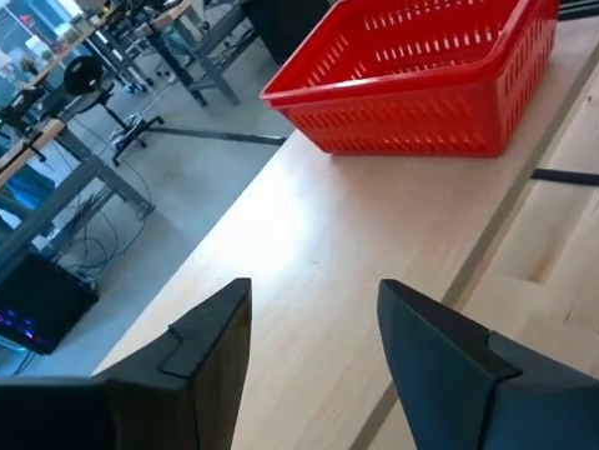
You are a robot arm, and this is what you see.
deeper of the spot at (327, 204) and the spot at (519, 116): the spot at (327, 204)
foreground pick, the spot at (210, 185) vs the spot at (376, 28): the spot at (376, 28)
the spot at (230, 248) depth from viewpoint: 29.7 cm
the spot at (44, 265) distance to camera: 230.4 cm
